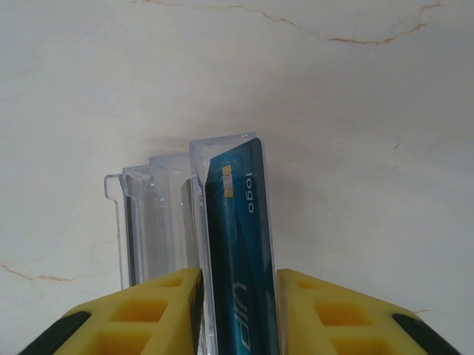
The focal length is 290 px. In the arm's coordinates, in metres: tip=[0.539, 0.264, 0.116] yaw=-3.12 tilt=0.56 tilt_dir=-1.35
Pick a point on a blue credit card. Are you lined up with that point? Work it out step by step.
Blue credit card: pixel (235, 195)
Where the gripper would land: (239, 281)
Error right in the image ~ -0.001 m
Error up in the image ~ 0.028 m
Image right, in the arm's axes = (cos(yaw), sin(yaw)) = (cos(-3.12), sin(-3.12)) = (-1.000, -0.022)
Image up, in the arm's axes = (-sin(yaw), cos(yaw)) = (0.022, -1.000)
Move = error right * image right + error up * image up = -0.001 * (-1.000, -0.022) + 0.028 * (0.022, -1.000) = (0.002, -0.028) m
New position = tip + move = (0.539, 0.264) + (0.002, -0.028) = (0.541, 0.236) m
Distance to move = sqrt(0.002**2 + (-0.028)**2) = 0.028 m
Lined up (within 0.02 m)? 0.028 >= 0.02, so no
